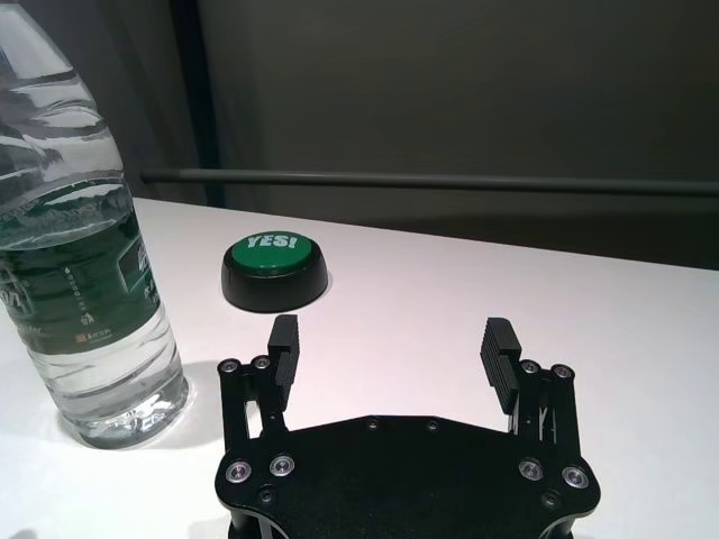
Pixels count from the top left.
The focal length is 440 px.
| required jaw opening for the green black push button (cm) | 8.3 |
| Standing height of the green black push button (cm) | 4.0 |
